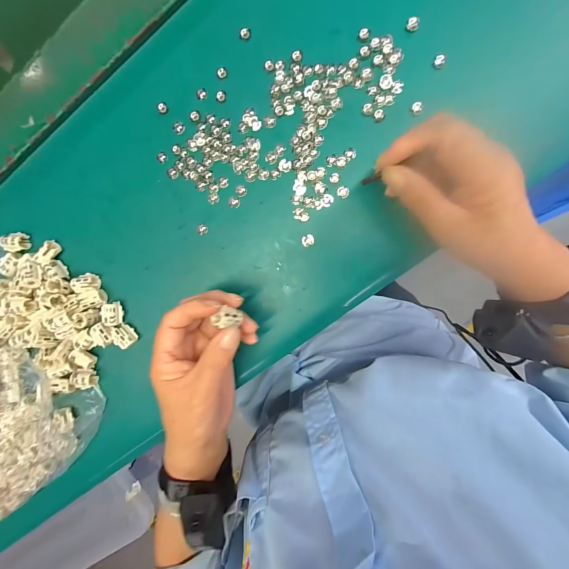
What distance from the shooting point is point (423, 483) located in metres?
0.178

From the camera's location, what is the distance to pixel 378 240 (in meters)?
0.251

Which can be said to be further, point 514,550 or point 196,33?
point 196,33

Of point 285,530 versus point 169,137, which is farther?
point 169,137

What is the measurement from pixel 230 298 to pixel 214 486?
18.5cm

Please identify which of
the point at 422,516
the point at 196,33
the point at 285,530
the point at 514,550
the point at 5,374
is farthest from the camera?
the point at 5,374

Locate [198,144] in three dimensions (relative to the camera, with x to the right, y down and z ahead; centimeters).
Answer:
(-7.8, -12.7, 25.5)

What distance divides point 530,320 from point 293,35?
30.4 centimetres

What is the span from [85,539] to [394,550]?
112.5cm

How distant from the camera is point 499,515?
0.499ft

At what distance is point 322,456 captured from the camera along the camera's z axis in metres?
0.226

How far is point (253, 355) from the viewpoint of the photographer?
274mm

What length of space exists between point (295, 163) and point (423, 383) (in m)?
0.218

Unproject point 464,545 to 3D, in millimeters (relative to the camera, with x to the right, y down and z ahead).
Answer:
(94, 137, 148)

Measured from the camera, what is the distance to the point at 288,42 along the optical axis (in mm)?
241

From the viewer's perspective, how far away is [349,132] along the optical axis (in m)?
0.242

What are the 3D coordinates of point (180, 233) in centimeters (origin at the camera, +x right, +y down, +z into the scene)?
(-9.9, -4.8, 26.7)

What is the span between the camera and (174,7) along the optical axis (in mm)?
242

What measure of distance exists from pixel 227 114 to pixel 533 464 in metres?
0.334

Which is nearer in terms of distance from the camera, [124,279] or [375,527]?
[375,527]

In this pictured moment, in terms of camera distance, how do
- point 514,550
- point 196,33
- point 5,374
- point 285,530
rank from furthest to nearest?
point 5,374, point 196,33, point 285,530, point 514,550

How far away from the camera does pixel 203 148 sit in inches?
10.08

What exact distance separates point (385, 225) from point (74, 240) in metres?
0.301
